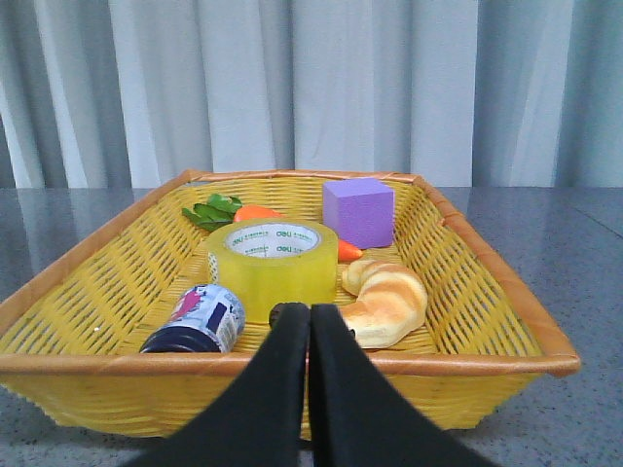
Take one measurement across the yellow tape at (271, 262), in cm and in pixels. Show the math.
True size ≈ 9.7 cm
Opposite edges: (210, 270), (335, 270)
Apparent size = 335 - 210 = 125 px
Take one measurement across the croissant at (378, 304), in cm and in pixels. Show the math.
True size ≈ 5.6 cm
Opposite edges: (349, 304), (426, 304)
Apparent size = 426 - 349 = 77 px
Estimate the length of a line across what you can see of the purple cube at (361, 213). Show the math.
True size ≈ 7.3 cm
Opposite edges: (323, 213), (393, 213)
Apparent size = 393 - 323 = 70 px
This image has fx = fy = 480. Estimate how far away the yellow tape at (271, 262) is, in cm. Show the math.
Distance = focal length · true size / apparent size = 480 · 9.7 / 125 = 37.2 cm
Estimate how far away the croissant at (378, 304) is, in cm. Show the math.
Distance = focal length · true size / apparent size = 480 · 5.6 / 77 = 34.9 cm
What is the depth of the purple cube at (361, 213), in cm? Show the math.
Distance = focal length · true size / apparent size = 480 · 7.3 / 70 = 50.1 cm
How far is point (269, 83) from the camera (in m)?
0.715
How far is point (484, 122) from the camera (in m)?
0.744
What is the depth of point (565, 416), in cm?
27.6
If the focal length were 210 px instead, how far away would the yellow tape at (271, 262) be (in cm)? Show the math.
Distance = focal length · true size / apparent size = 210 · 9.7 / 125 = 16.3 cm
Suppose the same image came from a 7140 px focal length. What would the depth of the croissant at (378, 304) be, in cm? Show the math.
Distance = focal length · true size / apparent size = 7140 · 5.6 / 77 = 519.3 cm
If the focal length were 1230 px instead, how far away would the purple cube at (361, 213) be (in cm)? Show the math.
Distance = focal length · true size / apparent size = 1230 · 7.3 / 70 = 128.3 cm
